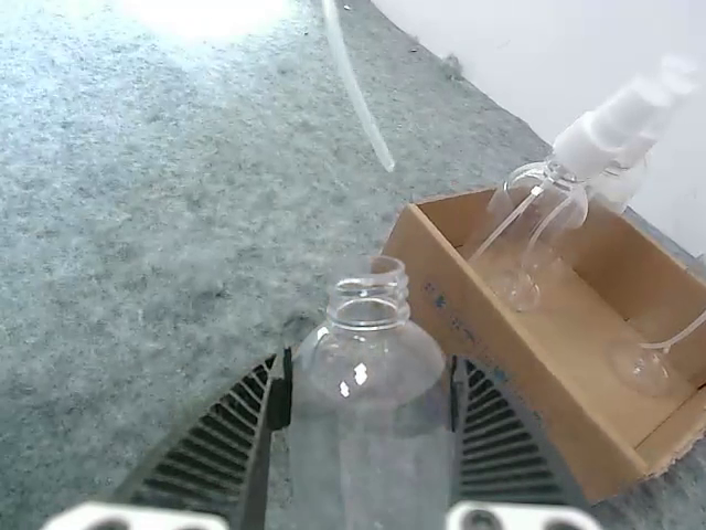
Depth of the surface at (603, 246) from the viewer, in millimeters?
327
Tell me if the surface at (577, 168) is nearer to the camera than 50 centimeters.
yep
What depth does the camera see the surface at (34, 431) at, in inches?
7.0
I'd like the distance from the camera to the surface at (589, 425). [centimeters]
19.1
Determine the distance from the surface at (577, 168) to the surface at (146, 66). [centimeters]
28.3
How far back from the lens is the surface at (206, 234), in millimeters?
258
